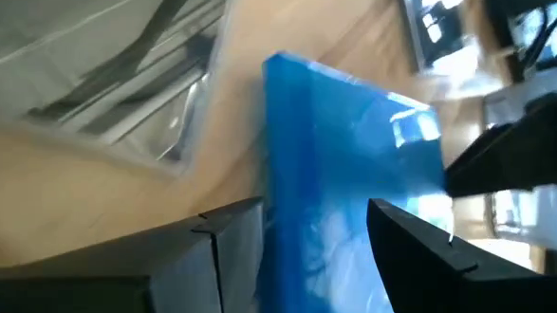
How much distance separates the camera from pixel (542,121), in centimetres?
16.4
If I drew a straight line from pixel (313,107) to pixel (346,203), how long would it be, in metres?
0.043
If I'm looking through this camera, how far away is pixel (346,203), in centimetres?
12.9
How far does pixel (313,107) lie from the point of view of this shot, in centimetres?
12.4
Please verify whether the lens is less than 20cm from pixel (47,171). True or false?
True
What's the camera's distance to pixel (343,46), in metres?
0.191
